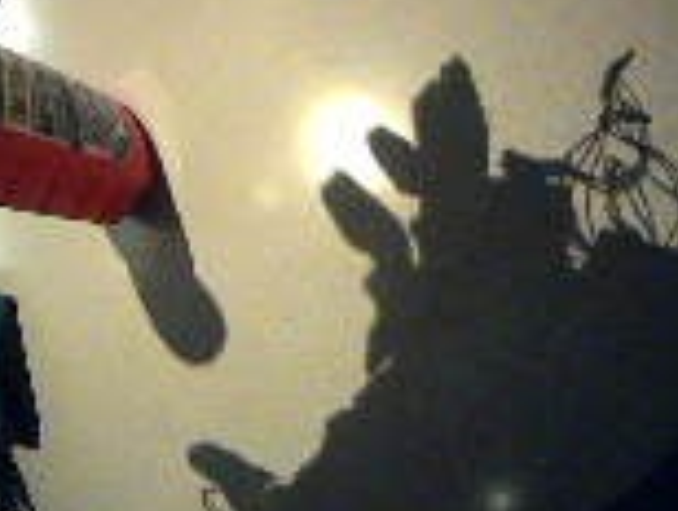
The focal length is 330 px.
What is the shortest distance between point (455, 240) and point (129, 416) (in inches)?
7.41

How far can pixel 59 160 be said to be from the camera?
94 millimetres

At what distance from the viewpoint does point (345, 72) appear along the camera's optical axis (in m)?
0.126

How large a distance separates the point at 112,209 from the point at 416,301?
0.137 m

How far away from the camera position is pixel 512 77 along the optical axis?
111 mm

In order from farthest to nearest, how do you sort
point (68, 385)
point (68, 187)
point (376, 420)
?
1. point (68, 385)
2. point (376, 420)
3. point (68, 187)

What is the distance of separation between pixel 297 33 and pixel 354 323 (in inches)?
5.15

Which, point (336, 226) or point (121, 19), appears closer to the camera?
point (336, 226)

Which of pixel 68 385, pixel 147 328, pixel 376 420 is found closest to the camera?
pixel 376 420

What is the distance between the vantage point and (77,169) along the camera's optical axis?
0.103 meters

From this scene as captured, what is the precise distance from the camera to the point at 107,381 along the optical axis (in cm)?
16.9

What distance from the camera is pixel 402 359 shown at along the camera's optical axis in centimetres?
12.9

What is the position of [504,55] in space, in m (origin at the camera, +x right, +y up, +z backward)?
(0.070, 0.072, -0.110)

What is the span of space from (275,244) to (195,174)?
0.054m

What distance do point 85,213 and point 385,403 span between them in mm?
147

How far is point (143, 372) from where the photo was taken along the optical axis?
16.1 centimetres

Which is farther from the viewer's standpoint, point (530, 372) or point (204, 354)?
point (204, 354)

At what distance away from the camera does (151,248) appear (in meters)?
0.156

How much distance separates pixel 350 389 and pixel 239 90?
0.140 meters

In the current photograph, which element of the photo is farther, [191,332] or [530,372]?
[191,332]

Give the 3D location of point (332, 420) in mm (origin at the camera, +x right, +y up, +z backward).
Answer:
(-1, -68, -136)

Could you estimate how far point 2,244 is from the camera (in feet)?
0.674

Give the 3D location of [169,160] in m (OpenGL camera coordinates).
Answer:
(-0.087, 0.045, -0.151)
